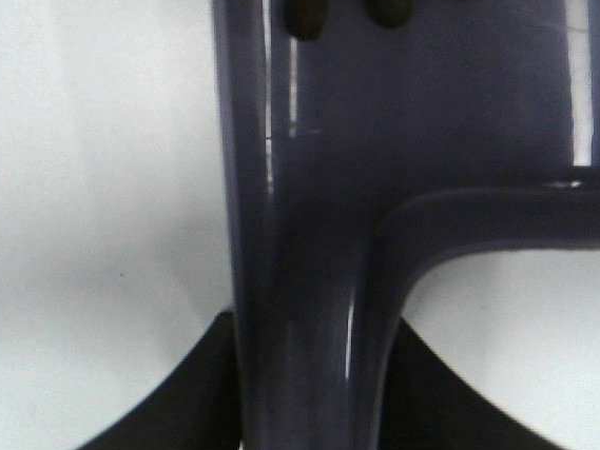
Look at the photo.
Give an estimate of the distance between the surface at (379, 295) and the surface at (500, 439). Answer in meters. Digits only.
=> 0.063
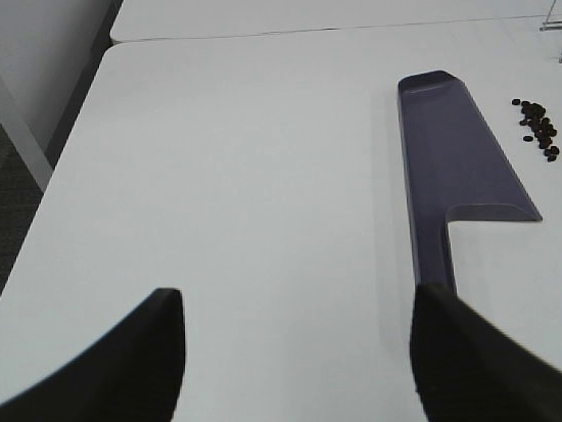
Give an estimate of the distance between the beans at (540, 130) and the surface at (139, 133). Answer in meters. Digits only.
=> 0.436
